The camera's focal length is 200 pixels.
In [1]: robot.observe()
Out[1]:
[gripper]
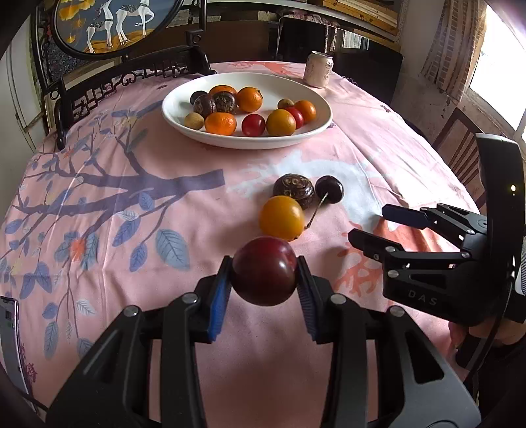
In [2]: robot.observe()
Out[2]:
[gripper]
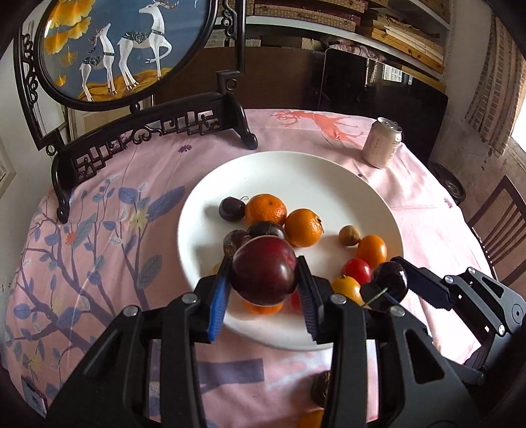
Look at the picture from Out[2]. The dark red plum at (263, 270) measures 1.3 inches across.
